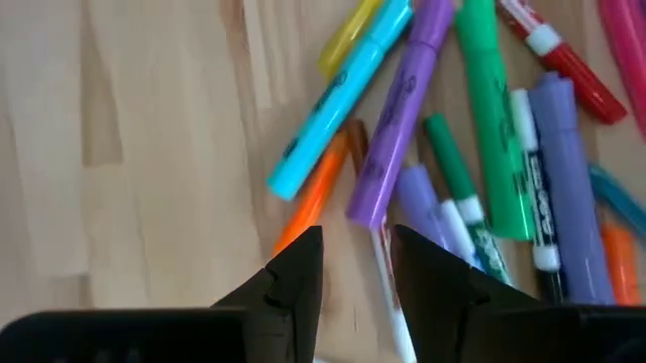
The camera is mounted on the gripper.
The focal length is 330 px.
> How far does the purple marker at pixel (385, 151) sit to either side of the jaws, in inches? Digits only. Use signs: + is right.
0.6
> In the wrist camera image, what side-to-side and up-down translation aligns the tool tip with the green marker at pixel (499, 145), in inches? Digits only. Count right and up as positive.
2.8, 0.7
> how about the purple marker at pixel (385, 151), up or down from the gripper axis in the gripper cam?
up
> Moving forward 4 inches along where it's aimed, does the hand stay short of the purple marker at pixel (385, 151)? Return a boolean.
False
